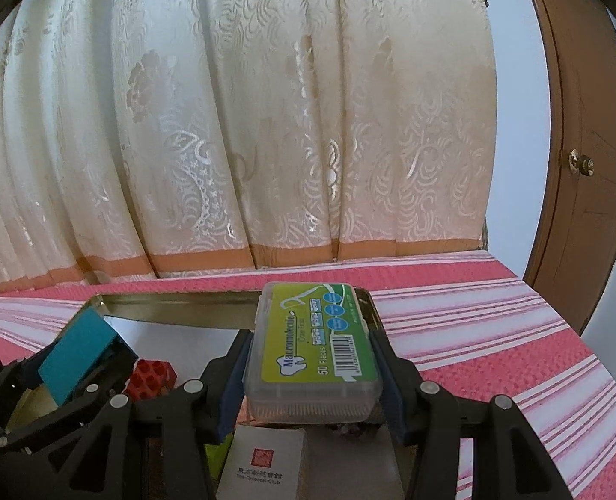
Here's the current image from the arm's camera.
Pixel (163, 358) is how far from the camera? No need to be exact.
20 centimeters.
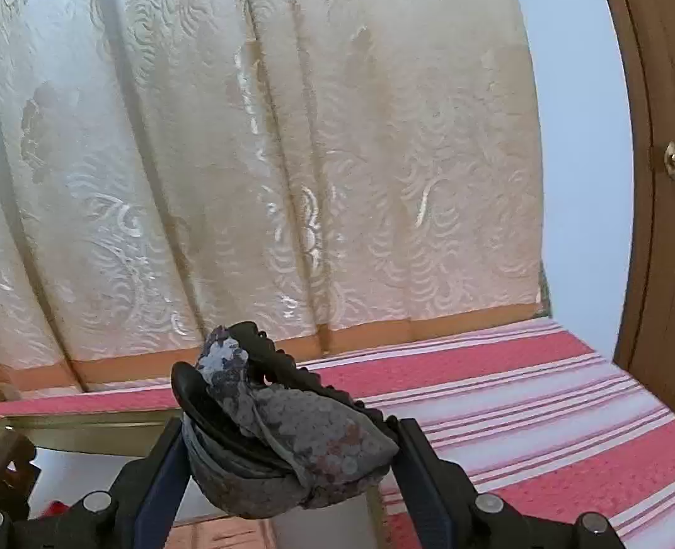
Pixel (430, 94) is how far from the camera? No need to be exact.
30 centimeters.
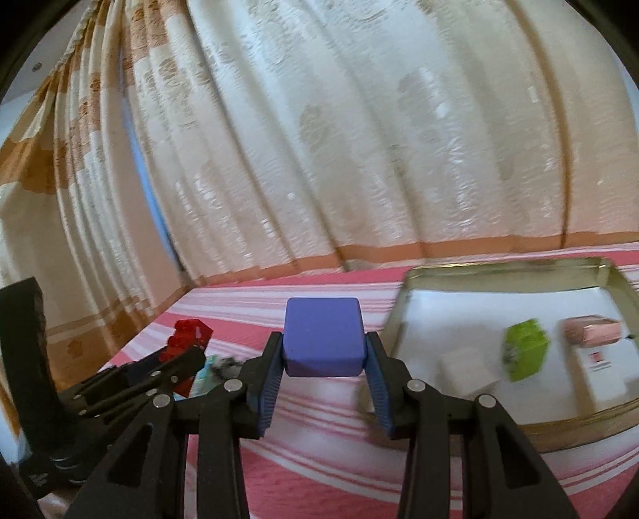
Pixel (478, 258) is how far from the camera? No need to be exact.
35 centimeters.
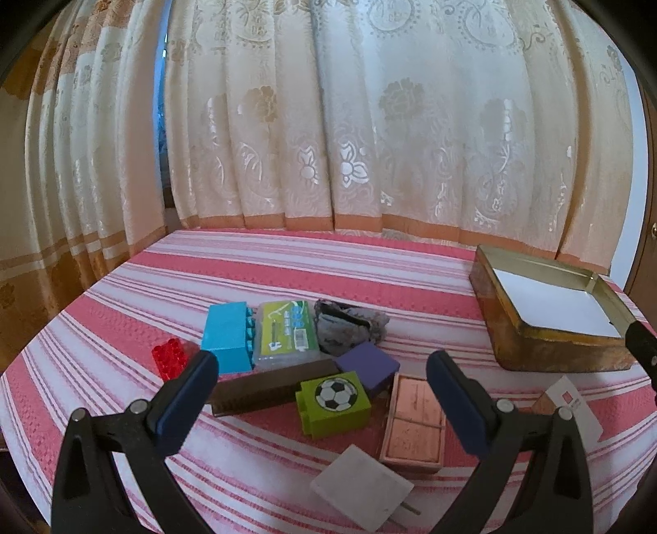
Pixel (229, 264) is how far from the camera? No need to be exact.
37 centimeters.
